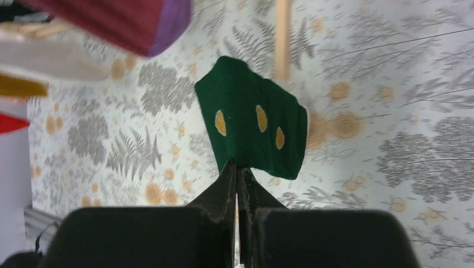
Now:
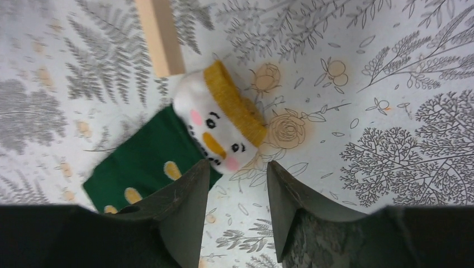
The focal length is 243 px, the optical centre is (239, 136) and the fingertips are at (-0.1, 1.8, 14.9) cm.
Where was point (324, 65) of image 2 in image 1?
[378, 88]
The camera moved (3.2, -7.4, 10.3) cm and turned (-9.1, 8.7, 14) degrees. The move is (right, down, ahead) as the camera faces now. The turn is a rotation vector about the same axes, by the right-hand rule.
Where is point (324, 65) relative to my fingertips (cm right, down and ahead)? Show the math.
Match in image 1: (378, 88)
Lens distortion: small
With the camera's turn undone = (378, 88) rotated by (9.1, -8.7, -14) degrees = (319, 23)
Disparity in y = 23 − 65 = -42 px
Pixels from centre = 23 − 136 = -113 px
Depth = (focal length × move down − pixels from centre × move ahead) ÷ disparity = (243 × (-7.4) − (-113) × 10.3) ÷ (-42) = (-1798.2 − (-1163.9)) ÷ (-42) = -634.3 ÷ (-42) = 15.1 cm
Right of the camera = (x − centre x) × depth ÷ focal length = (324 − 239) × 15.1 ÷ 243 = 5.3 cm
Down from the camera = (y − centre y) × depth ÷ focal length = (65 − 136) × 15.1 ÷ 243 = -4.4 cm
From the fingertips = (right, down, depth) − fingertips = (5.3, -4.4, 15.1) − (-0.1, 1.8, 14.9) = (5.4, -6.2, 0.2) cm
Between the fingers? no
